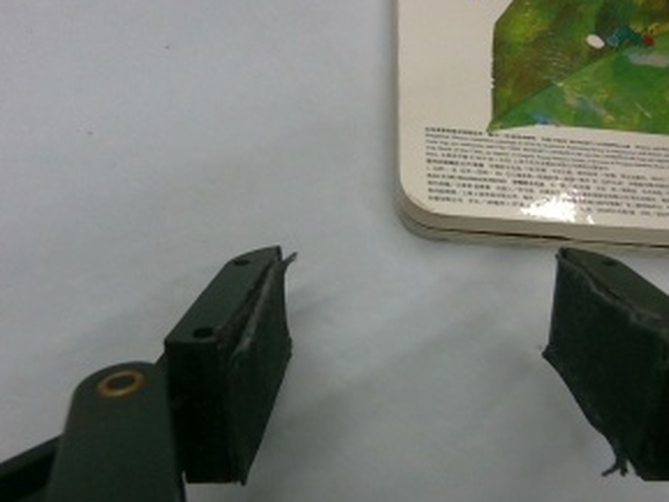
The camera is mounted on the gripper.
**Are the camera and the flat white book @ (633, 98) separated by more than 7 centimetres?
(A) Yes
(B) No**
A

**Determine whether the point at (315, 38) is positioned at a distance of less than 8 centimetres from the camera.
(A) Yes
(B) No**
B

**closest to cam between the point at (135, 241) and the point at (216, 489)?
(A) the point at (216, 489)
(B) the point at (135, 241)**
A

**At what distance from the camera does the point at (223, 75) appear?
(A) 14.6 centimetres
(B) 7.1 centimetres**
A

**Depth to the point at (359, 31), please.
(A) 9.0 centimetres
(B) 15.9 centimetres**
B

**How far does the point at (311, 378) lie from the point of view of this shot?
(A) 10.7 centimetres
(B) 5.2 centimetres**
A

